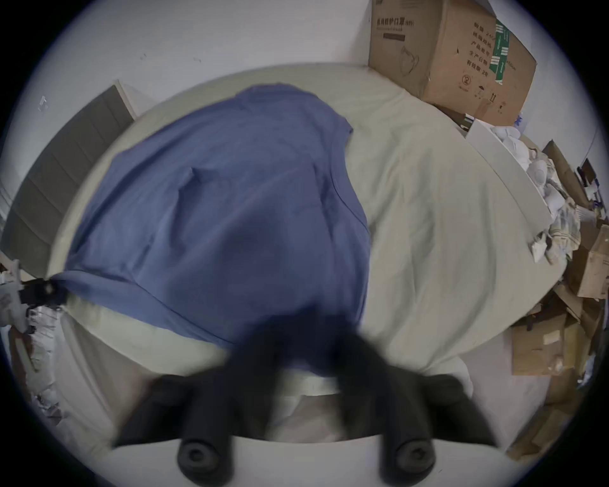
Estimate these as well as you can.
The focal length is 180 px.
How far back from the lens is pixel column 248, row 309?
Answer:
Roughly 0.125 metres
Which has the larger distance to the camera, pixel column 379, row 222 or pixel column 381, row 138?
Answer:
Pixel column 381, row 138
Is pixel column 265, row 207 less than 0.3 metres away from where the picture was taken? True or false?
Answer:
True
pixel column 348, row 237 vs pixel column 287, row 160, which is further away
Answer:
Pixel column 287, row 160
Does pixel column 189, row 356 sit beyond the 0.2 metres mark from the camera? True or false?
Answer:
False
